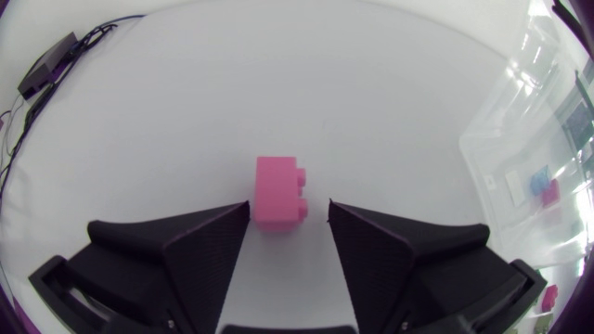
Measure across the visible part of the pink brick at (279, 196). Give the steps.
True span ≈ 3.5 cm
Edges: (279, 157), (279, 231)
Span in pixels = 231 − 157 = 74 px
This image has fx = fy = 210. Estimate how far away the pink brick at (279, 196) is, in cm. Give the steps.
Distance = focal length × true span / span in pixels = 210 × 3.5 / 74 = 9.9 cm
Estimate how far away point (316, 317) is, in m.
0.086
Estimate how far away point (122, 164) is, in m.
0.127
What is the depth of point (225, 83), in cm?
17.0
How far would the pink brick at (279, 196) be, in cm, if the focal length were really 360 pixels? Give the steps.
Distance = focal length × true span / span in pixels = 360 × 3.5 / 74 = 17.0 cm
